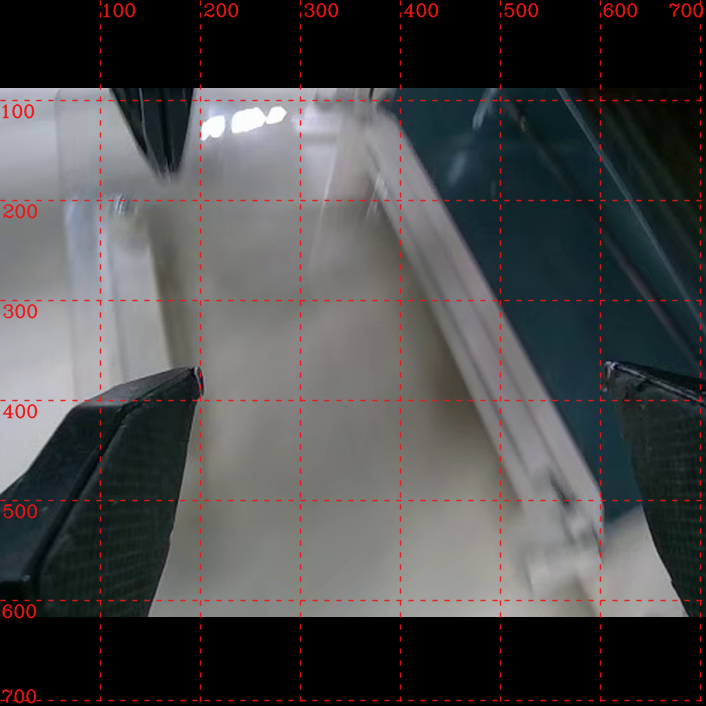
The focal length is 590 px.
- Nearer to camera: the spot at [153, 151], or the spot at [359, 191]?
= spot at [153, 151]
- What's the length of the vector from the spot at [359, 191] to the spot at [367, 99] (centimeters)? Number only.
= 4.6
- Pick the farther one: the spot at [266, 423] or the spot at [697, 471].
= spot at [266, 423]
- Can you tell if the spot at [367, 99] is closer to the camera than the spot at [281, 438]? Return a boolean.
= false
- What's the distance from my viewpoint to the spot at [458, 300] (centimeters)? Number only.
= 23.1
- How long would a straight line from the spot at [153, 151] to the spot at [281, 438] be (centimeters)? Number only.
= 11.4
